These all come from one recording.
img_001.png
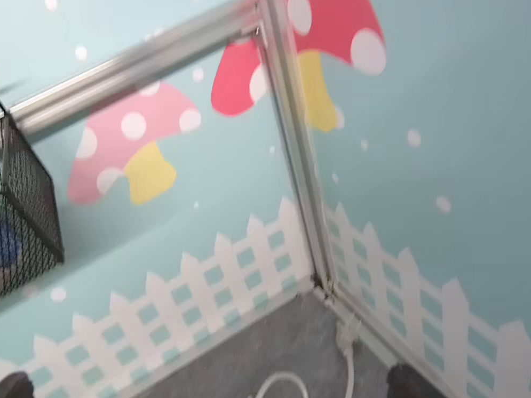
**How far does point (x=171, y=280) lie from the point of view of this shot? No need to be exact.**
The camera is 561mm from point (x=171, y=280).

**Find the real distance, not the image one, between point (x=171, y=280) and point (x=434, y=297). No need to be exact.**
It comes to 359mm.

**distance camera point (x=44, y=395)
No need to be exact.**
518mm or so.

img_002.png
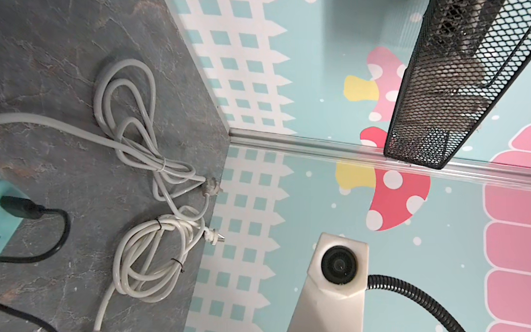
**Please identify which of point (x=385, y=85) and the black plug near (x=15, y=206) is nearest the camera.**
The nearer one is the black plug near (x=15, y=206).

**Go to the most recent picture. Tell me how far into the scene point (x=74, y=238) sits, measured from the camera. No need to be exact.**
Somewhere near 360mm.

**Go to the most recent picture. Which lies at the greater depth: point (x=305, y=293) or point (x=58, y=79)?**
That would be point (x=58, y=79).

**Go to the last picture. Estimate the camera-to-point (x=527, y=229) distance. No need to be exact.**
Roughly 684mm from the viewpoint.

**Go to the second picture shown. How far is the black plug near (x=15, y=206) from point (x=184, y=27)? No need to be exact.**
roughly 465mm

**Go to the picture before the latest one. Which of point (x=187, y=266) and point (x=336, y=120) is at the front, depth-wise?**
Pretty sure it's point (x=336, y=120).

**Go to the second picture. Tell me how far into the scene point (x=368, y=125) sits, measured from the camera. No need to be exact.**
The camera is 726mm from point (x=368, y=125).

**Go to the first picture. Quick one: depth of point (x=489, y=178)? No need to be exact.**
Point (x=489, y=178) sits about 305mm away.

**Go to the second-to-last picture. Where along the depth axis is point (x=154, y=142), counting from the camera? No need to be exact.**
Maybe 466mm.

